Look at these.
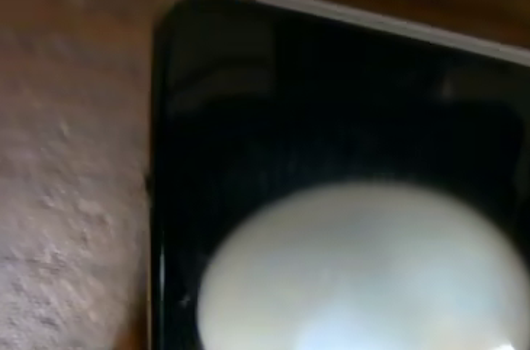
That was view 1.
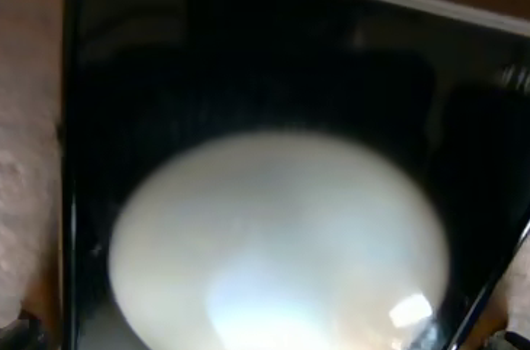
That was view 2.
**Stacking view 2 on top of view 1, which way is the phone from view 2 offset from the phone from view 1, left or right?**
left

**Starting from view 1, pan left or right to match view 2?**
right

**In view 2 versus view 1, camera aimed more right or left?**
right

